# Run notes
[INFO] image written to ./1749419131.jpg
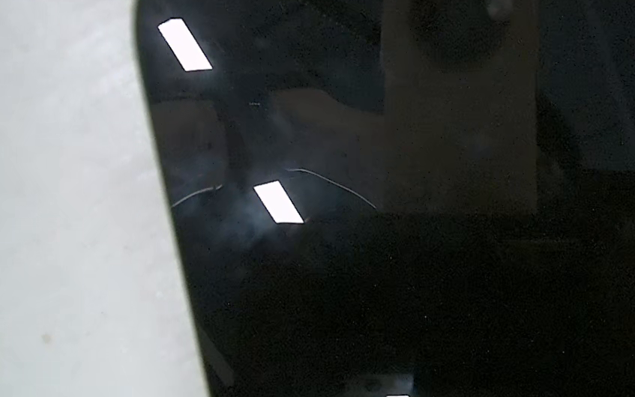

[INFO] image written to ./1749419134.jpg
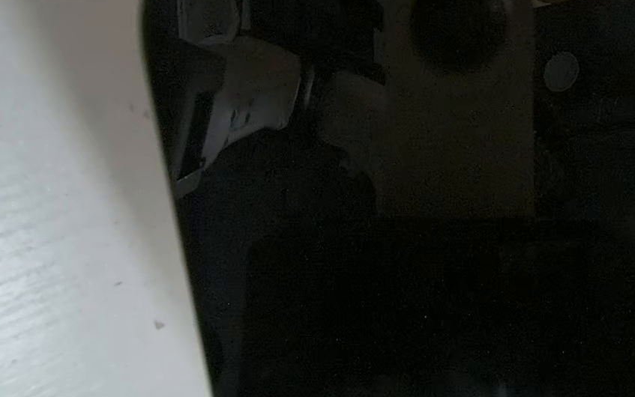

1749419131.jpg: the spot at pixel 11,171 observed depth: 8.6 cm.
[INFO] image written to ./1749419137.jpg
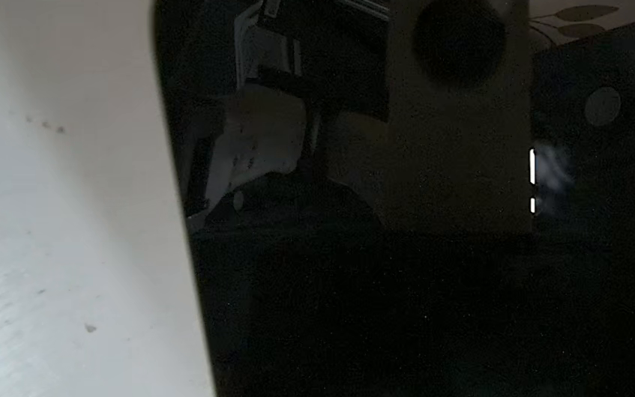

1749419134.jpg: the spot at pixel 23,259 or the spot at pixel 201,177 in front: The spot at pixel 201,177.
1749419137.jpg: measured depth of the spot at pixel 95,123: 13.1 cm.
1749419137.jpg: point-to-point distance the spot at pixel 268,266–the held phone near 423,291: 2.3 cm.
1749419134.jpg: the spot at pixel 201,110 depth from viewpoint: 7.2 cm.
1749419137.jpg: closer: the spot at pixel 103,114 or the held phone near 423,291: The held phone near 423,291.
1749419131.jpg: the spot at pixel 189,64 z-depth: 7.2 cm.
